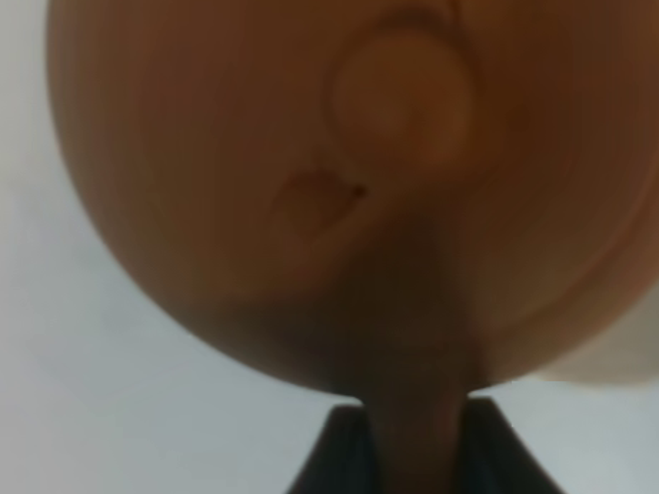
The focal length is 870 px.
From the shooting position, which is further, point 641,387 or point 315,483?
point 641,387

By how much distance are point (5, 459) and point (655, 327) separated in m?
0.19

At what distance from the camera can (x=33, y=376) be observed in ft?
0.79

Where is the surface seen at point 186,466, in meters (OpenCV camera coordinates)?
(-0.041, 0.063, 0.257)

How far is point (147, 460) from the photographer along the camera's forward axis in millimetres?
254

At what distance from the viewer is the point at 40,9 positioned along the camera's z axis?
0.696ft

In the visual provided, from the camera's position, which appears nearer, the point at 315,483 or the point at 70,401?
the point at 315,483

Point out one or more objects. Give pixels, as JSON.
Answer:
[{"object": "teapot", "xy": [389, 109]}]

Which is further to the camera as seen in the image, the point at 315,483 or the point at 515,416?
the point at 515,416

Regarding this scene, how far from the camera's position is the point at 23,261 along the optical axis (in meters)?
0.23

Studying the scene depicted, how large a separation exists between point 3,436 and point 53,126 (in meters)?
0.09

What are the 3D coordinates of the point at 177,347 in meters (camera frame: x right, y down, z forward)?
(-0.041, 0.028, 0.243)

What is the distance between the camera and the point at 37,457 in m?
0.25

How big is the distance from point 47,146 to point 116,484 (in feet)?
0.33

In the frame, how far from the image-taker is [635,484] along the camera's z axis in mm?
279

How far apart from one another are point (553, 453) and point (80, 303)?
148 millimetres

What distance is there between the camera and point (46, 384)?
243mm

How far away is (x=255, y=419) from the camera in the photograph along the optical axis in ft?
0.83
